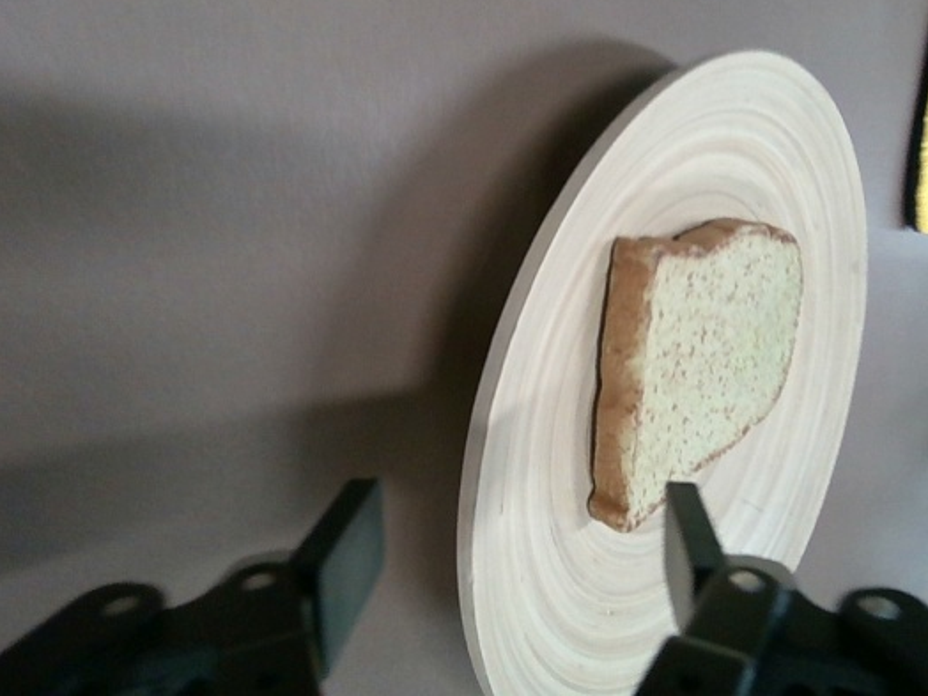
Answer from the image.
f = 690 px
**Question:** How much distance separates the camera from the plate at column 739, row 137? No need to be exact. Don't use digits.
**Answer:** Twenty-nine centimetres

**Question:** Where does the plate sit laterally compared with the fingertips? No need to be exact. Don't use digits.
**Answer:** Eight centimetres right

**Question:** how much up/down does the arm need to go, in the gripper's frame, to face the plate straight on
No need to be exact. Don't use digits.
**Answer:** Eleven centimetres up

